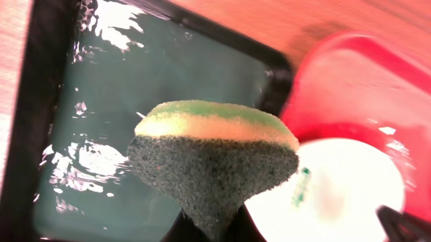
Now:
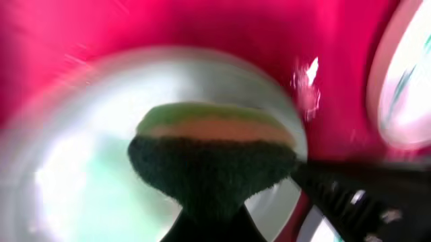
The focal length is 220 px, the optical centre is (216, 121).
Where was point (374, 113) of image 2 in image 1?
out of view
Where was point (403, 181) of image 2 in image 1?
out of view
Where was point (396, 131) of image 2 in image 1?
out of view
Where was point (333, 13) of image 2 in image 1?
out of view
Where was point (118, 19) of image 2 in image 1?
[322, 115]
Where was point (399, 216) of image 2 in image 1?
out of view
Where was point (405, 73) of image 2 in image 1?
out of view
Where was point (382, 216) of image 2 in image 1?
out of view
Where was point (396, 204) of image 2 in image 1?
out of view
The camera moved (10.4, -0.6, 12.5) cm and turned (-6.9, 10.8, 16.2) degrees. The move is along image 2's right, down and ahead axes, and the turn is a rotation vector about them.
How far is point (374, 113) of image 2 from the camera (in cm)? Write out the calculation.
In image 1: out of view, so can't triangulate
Depth by eye: about 19.1 cm
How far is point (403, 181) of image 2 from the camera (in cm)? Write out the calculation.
In image 1: out of view, so can't triangulate
Depth by eye: about 12.1 cm
